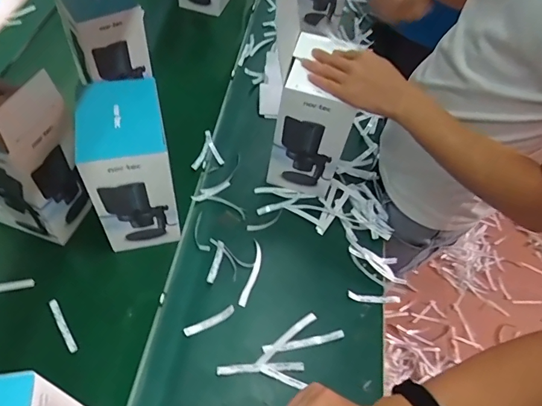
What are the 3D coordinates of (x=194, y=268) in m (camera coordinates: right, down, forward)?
(-0.126, 0.107, 0.690)

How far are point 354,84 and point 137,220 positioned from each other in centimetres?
38.1

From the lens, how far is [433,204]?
0.738m

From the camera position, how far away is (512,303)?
1573 mm

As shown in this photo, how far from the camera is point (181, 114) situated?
130.0cm

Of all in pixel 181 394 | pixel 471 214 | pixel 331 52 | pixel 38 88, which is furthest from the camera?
pixel 471 214

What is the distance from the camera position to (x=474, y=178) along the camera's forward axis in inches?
22.10

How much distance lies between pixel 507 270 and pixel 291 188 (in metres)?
1.219

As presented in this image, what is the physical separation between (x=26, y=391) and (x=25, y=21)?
1002mm

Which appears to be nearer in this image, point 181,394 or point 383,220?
point 181,394

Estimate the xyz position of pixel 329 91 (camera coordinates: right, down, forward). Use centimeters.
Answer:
(8.3, -16.0, 61.6)

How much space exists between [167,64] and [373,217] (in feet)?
2.573

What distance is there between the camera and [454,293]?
1.584 m

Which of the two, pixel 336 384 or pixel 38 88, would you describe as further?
pixel 336 384

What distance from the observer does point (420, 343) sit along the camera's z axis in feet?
4.790

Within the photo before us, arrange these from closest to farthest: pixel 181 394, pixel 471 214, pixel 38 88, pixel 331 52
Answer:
1. pixel 38 88
2. pixel 181 394
3. pixel 331 52
4. pixel 471 214

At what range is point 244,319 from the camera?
657 millimetres

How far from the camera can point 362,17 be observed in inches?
45.38

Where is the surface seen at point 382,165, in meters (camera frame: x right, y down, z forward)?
(0.208, -0.071, 0.809)

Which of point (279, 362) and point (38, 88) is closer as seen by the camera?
point (38, 88)

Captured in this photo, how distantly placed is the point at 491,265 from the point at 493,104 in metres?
1.245

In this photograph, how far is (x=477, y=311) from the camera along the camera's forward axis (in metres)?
1.536

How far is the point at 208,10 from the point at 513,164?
0.874m
